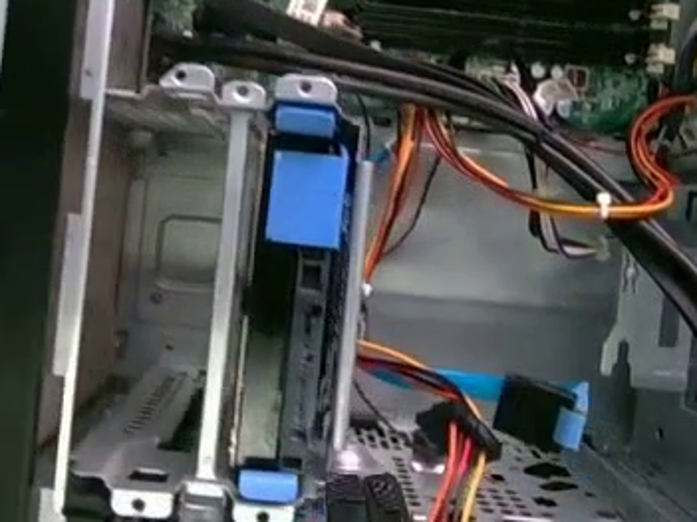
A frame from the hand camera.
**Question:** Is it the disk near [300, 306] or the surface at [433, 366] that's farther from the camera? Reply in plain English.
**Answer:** The surface at [433, 366] is the more distant one.

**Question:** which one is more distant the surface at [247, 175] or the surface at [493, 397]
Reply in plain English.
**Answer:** I'd go with the surface at [493, 397].

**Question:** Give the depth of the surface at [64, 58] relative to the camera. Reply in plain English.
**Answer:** Estimated at 8 in.

